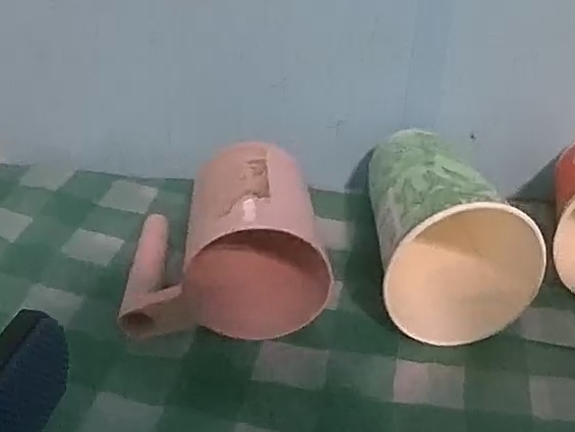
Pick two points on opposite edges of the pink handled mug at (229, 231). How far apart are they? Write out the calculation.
Real size ≈ 10.7 cm
Edges: (225, 337), (233, 145)
Apparent size = √((233 - 225)² + (337 - 145)²) = 192 px
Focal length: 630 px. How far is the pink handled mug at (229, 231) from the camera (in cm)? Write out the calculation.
Distance = focal length × real size / apparent size = 630 × 10.7 / 192 = 35.1 cm
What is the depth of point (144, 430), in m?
0.255
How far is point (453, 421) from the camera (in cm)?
27.2
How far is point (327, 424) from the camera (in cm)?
26.8
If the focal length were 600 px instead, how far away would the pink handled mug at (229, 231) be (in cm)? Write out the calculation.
Distance = focal length × real size / apparent size = 600 × 10.7 / 192 = 33.4 cm
